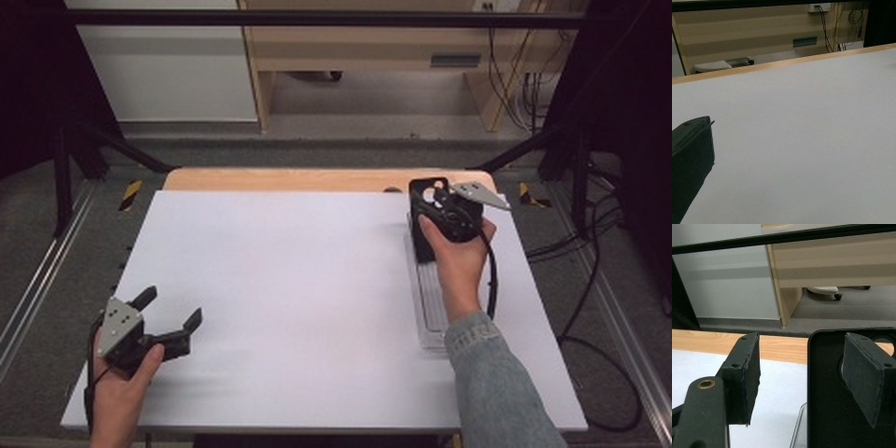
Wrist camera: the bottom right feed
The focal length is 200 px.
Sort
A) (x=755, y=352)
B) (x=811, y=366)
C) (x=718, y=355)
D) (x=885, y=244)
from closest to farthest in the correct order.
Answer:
(x=755, y=352) < (x=811, y=366) < (x=718, y=355) < (x=885, y=244)

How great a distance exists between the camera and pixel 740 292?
1.53 m

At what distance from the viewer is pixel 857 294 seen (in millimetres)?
1900

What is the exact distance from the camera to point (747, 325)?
1.69m

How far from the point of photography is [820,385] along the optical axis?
0.555 ft

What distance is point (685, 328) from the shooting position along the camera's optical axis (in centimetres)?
154.1

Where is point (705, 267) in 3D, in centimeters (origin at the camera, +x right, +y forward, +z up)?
(-58.4, 149.5, 50.9)

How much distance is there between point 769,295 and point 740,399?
1.44 metres

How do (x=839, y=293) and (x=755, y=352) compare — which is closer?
(x=755, y=352)

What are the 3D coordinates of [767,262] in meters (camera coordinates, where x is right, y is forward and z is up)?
(-0.107, 1.334, 0.483)

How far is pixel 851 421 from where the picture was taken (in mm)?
159

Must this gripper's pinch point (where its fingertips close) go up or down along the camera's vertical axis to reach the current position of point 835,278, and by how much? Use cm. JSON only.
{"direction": "up", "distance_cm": 37.4}

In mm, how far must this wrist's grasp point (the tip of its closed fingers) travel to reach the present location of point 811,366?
65

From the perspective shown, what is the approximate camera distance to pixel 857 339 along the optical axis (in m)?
0.10

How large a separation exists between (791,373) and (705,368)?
0.511ft

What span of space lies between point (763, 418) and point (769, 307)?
1322 millimetres

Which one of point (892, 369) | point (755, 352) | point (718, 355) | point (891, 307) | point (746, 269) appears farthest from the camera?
point (891, 307)

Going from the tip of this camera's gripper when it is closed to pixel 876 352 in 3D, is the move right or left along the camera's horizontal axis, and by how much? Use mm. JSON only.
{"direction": "right", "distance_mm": 29}

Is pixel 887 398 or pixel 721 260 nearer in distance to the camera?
pixel 887 398

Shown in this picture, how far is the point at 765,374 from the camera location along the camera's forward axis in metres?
0.32

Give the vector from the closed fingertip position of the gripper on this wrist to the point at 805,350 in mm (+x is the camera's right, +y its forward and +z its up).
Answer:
(32, 269, -19)

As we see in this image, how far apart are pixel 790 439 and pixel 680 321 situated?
1.49 meters

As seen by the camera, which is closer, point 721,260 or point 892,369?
point 892,369

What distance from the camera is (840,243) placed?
1.15 metres

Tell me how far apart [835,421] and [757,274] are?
4.447ft

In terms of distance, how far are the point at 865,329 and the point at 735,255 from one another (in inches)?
54.12

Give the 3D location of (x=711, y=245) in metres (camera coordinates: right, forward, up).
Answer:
(-0.374, 1.044, 0.467)
